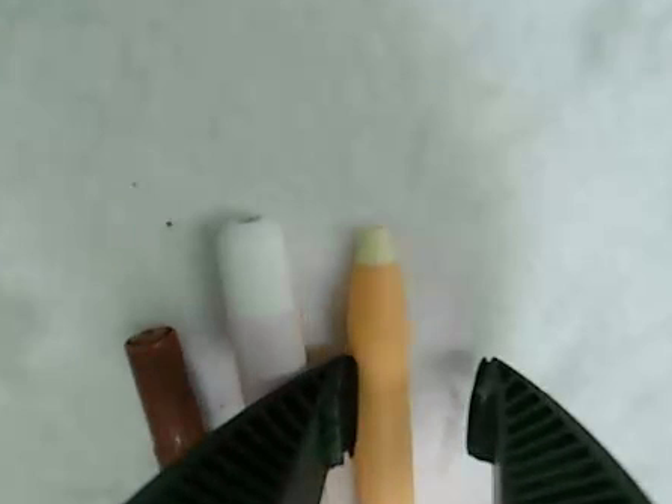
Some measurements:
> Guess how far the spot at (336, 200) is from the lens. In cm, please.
12.7
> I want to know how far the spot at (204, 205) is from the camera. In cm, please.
12.9
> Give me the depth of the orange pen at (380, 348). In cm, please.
13.0
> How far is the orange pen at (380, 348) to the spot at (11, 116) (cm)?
7.7
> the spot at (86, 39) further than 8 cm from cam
Yes.
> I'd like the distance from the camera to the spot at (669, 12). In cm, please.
11.5
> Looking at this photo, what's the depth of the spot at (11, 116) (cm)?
12.4
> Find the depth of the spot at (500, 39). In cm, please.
11.7
